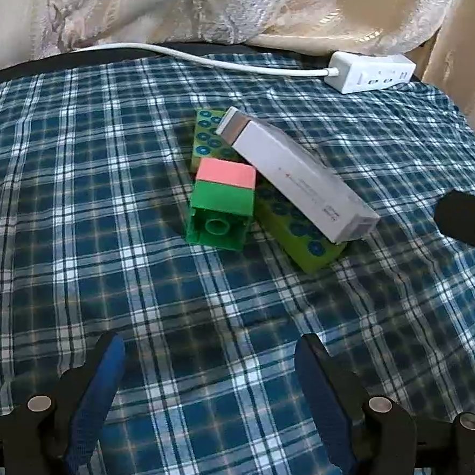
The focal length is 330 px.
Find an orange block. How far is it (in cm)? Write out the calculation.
Pixel: (213, 171)
Edges: (198, 167), (255, 177)
Span in pixels = sqrt((255 - 198)^2 + (177 - 167)^2) = 58 px
Physical span ≈ 3.1 cm
Distance = focal length * physical span / span in pixels = 330 * 3.1 / 58 = 17.6 cm
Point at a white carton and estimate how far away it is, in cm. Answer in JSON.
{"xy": [312, 187], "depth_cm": 16.0}
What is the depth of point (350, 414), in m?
0.071
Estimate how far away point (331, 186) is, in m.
0.164
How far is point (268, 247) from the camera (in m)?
0.190
